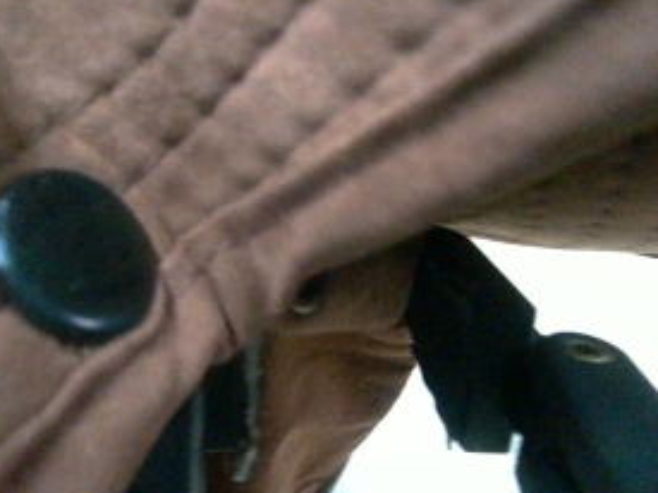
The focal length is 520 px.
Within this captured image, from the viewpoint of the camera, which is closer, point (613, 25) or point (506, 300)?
point (613, 25)

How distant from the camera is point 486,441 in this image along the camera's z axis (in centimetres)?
7.9

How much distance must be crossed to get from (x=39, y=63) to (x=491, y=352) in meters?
0.08

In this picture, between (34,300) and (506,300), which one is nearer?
(34,300)

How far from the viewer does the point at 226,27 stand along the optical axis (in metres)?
0.06

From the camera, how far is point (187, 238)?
0.222ft

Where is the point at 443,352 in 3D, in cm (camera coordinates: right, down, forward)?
(1.8, 1.7, 8.4)

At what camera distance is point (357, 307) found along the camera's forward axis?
0.09 m

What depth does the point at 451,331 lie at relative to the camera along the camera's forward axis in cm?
8.1

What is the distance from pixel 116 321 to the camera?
0.06 metres

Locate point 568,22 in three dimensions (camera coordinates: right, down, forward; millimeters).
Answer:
(25, -24, 56)

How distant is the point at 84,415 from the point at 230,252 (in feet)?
0.09

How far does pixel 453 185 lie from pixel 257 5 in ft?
0.10

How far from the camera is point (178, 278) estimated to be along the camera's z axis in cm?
6.7

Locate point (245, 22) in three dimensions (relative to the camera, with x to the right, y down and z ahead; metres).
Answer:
(-0.010, -0.027, 0.062)

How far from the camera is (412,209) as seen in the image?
6.4 cm

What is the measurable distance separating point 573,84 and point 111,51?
56mm

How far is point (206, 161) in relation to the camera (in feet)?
0.21

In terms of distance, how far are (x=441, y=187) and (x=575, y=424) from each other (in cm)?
3.2
